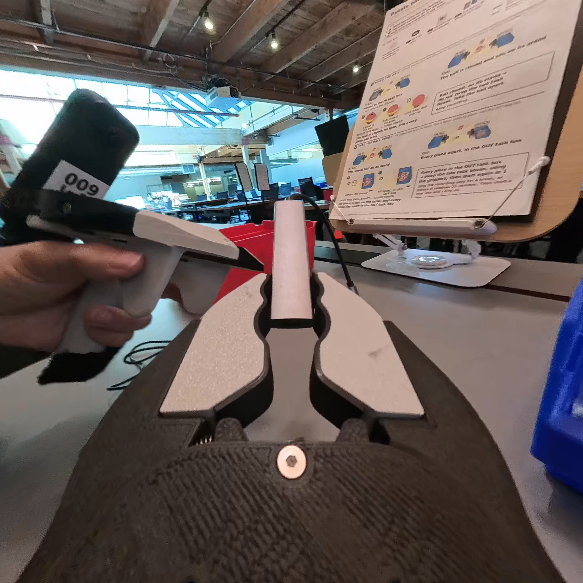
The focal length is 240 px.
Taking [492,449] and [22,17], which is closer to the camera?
[492,449]

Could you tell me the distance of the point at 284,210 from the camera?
170 millimetres

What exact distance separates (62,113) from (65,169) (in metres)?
0.035

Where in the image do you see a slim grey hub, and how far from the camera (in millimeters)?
(290, 246), 145 millimeters

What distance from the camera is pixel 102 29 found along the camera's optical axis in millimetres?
3727

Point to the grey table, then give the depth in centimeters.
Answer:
[457,331], 28.0 centimeters

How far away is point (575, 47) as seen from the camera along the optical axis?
280 millimetres

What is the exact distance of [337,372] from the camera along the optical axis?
7.4 cm

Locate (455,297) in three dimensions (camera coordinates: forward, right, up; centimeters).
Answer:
(35.6, 23.8, -0.9)

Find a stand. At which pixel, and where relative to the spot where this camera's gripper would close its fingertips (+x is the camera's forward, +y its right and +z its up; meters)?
[466,269], offset (0.293, 0.314, 0.032)

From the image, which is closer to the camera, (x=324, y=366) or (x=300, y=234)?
(x=324, y=366)

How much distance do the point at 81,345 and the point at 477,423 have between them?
0.216m

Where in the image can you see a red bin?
(249, 240)

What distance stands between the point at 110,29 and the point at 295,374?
6074mm

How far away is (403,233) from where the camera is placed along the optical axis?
396 mm

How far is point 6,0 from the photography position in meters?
3.039

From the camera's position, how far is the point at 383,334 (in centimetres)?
8.8

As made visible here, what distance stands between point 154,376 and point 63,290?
0.134 metres

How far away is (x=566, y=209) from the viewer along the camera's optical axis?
26.9cm

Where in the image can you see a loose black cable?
(138,356)

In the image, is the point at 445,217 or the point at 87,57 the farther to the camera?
the point at 87,57

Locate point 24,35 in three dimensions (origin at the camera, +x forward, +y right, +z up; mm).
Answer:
(3385, -3700, 3544)
